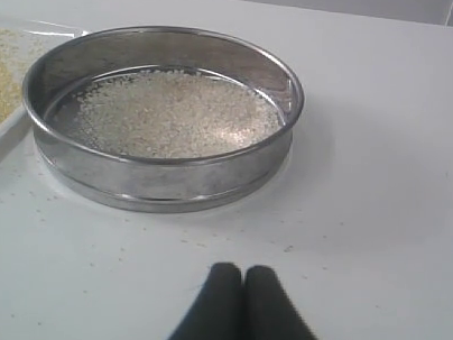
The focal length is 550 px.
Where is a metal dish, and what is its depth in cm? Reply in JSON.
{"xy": [144, 184], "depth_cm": 35.0}
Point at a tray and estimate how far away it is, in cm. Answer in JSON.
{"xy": [34, 38], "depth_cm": 55.3}
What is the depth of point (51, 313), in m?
0.30
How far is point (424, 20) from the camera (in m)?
1.08
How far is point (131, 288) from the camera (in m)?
0.32
